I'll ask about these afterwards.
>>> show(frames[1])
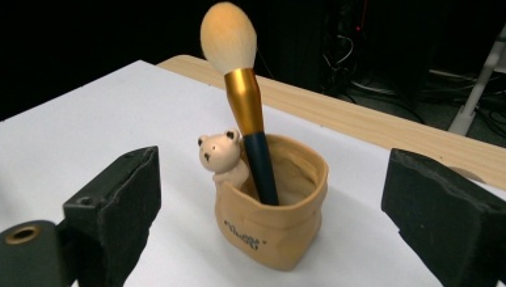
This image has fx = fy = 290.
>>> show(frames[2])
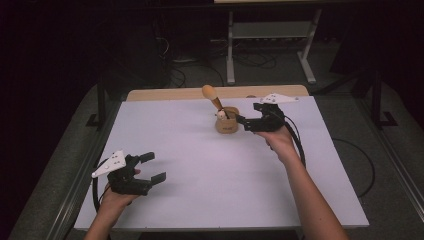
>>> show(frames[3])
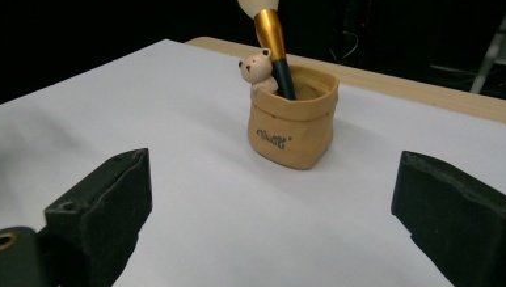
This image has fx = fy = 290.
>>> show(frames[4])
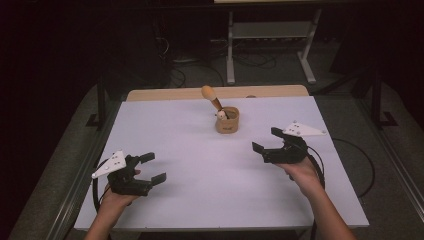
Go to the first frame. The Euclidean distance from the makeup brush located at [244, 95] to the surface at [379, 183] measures 163 millimetres.
